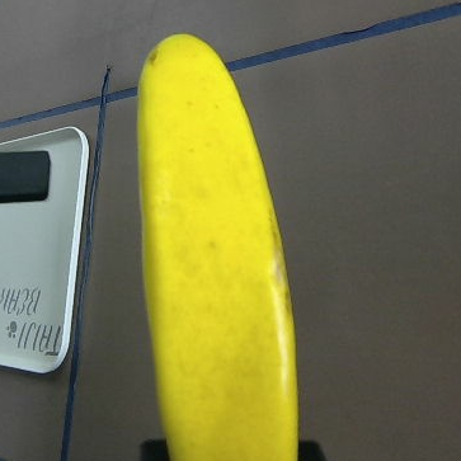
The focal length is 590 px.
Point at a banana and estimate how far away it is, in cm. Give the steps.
Position in the image: (216, 282)
Edge pixels: (144, 259), (281, 245)
Span in the image = sqrt((281 - 144)^2 + (259 - 245)^2) = 138 px
True span ≈ 3.2 cm
Depth = focal length * true span / span in the image = 590 * 3.2 / 138 = 13.7 cm
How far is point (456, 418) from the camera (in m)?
0.358
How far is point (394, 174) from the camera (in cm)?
42.0
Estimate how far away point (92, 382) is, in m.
0.572
